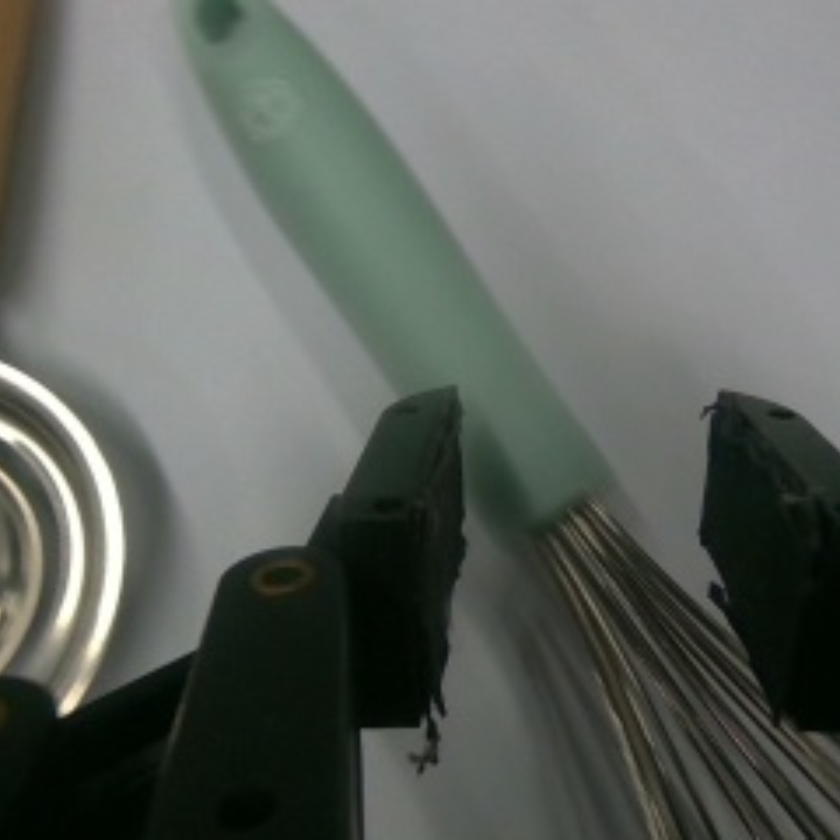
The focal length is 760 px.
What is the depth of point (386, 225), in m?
0.133
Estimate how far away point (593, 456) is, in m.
0.127
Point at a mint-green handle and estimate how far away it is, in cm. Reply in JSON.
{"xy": [358, 218], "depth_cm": 13.3}
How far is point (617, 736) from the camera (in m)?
0.119
